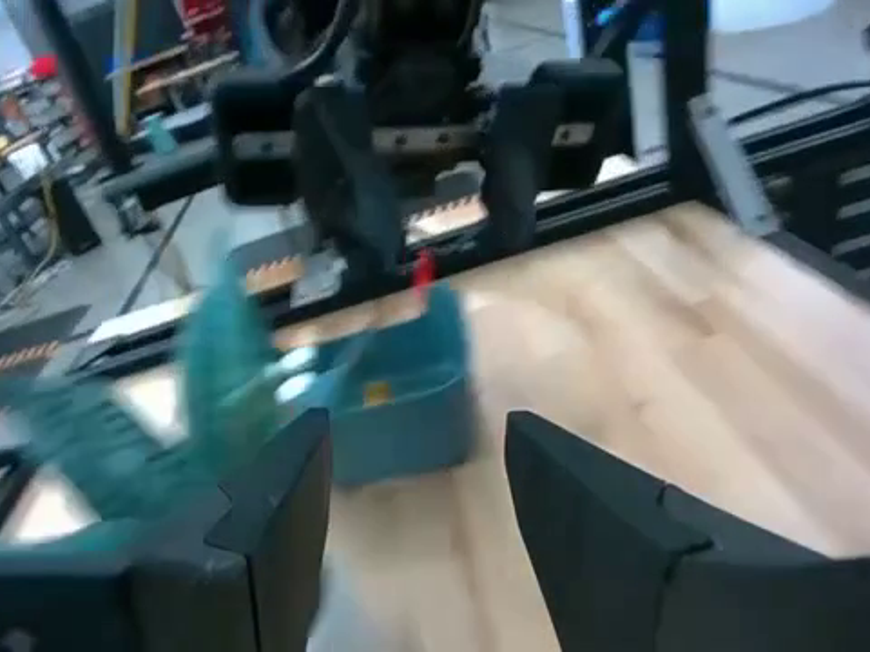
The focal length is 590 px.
Q1. How far in front of the tool tip does the teal bin at (385, 363) sit along the tool axis, ignoring sideways offset?
1. 23 in
2. 15 in
A1. 2

